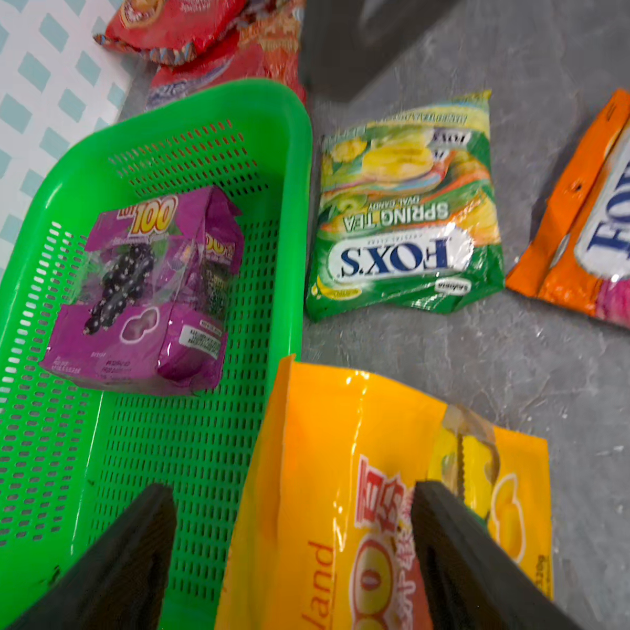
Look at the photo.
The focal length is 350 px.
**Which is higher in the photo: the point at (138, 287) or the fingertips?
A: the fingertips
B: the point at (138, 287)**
B

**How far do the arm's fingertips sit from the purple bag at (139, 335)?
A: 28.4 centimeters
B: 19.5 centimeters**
B

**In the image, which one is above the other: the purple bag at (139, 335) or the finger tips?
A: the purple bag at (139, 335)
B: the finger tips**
A

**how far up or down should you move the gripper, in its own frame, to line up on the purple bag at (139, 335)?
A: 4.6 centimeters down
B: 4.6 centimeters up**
A

